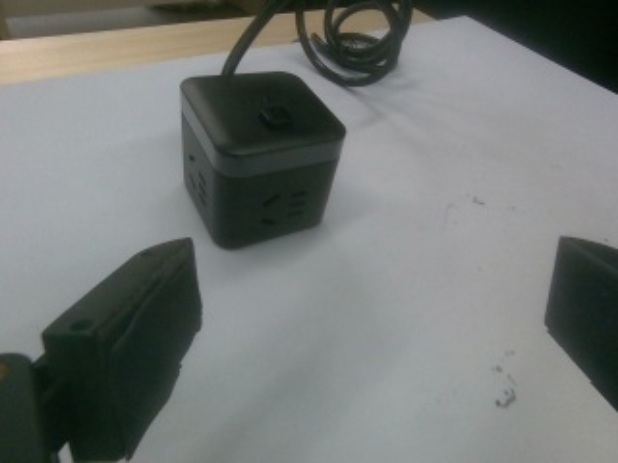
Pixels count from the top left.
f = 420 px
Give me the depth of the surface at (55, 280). The camera is 17.4 cm from the surface at (55, 280).
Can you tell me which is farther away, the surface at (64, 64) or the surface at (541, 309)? The surface at (64, 64) is more distant.
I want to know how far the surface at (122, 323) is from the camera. Roughly 6.2 cm.
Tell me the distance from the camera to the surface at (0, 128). Around 23.0 cm.
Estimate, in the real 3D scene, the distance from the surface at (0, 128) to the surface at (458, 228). Best guess: 25.6 cm.
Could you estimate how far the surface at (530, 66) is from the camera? Looks like 45.1 cm.
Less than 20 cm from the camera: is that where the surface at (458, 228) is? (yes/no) No.
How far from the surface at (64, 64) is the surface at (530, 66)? roughly 45.1 cm
